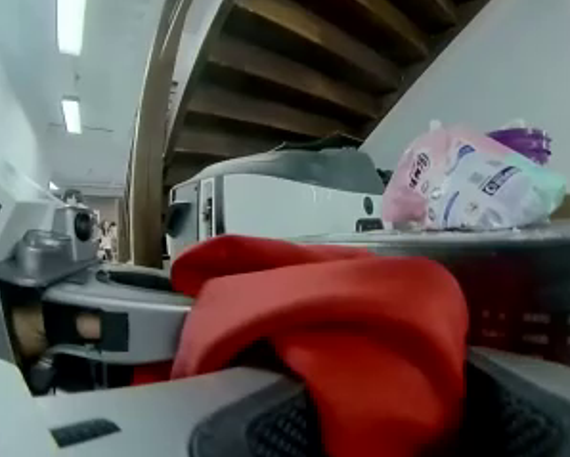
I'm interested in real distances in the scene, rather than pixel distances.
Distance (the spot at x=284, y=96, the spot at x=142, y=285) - 1.70 meters
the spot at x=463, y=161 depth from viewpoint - 0.33 meters
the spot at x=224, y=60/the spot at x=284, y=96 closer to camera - The spot at x=224, y=60
